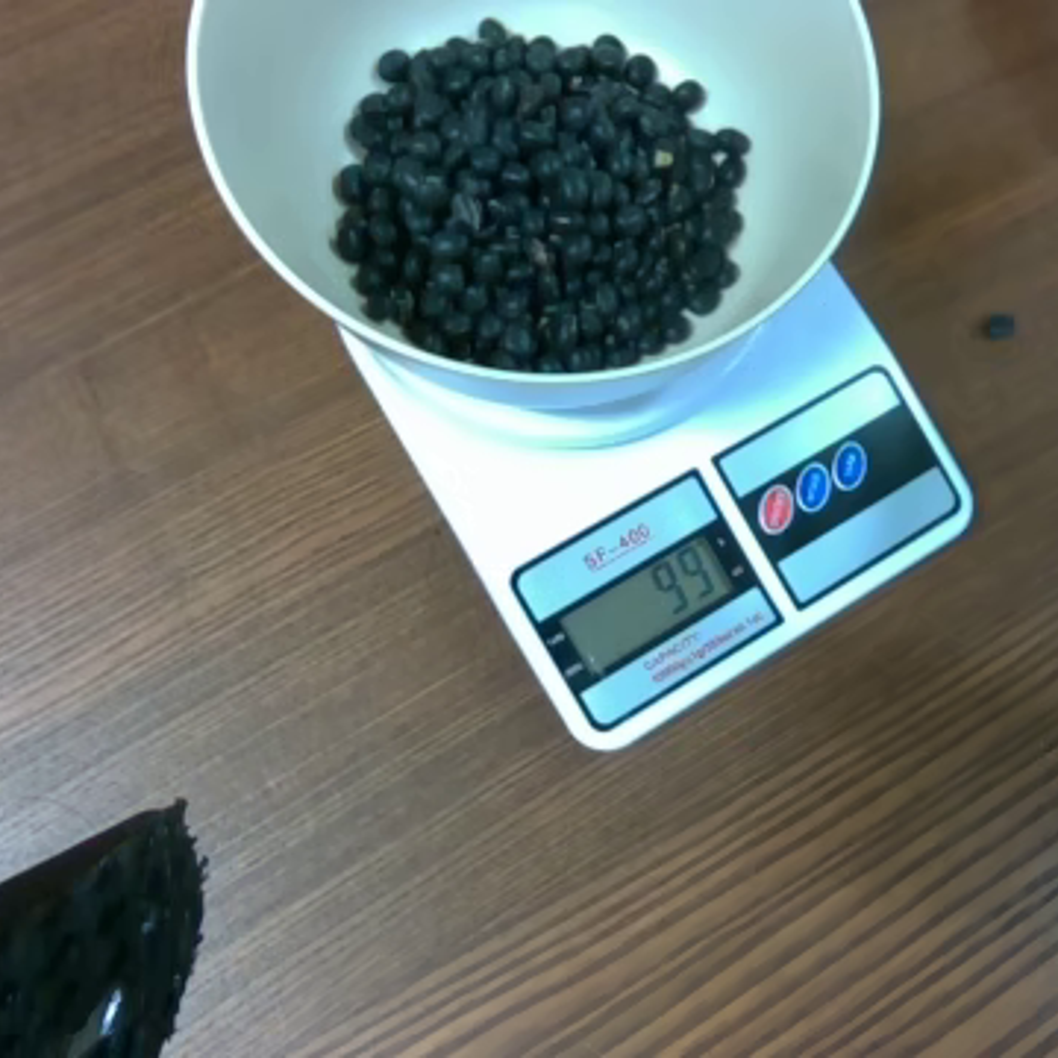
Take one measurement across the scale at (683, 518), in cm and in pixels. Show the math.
Real size ≈ 15.0 cm
Opposite edges: (468, 549), (866, 315)
Apparent size = √((866 − 468)² + (549 − 315)²) = 462 px
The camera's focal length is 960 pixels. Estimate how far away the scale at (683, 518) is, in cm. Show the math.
Distance from the camera = focal length × real size / apparent size = 960 × 15.0 / 462 = 31.2 cm
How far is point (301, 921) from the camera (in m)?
0.279
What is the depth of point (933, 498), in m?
0.312
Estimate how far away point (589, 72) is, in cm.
30.1
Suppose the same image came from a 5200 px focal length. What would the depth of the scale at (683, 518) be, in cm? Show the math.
Distance from the camera = focal length × real size / apparent size = 5200 × 15.0 / 462 = 168.8 cm
